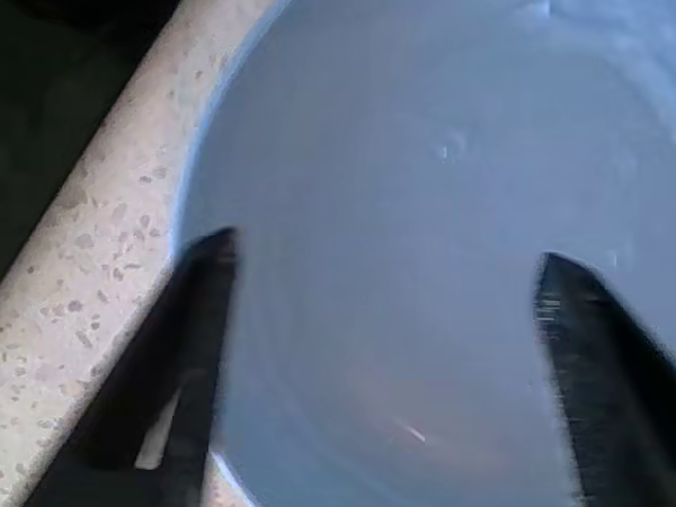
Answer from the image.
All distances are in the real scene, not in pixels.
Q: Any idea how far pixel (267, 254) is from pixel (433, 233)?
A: 2.0 inches
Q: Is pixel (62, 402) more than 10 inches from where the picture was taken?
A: no
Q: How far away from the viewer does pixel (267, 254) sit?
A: 7.8 inches
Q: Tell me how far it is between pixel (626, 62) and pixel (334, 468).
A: 5.7 inches
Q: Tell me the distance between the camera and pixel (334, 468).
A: 8.2 inches
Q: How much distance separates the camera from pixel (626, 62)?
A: 8.5 inches
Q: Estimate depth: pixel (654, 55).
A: 8.5 inches
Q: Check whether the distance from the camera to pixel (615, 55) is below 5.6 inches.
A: no
